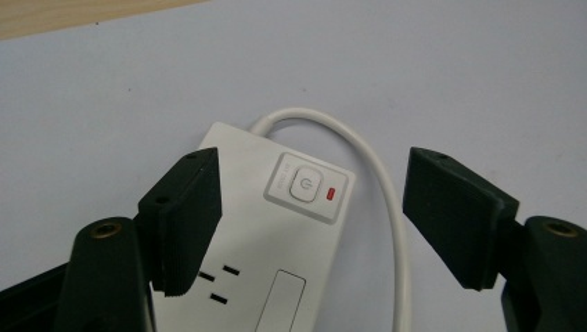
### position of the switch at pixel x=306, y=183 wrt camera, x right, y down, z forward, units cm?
0.7, 0.9, 15.5

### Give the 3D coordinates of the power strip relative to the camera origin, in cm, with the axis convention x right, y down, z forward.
-1.7, 5.6, 13.2

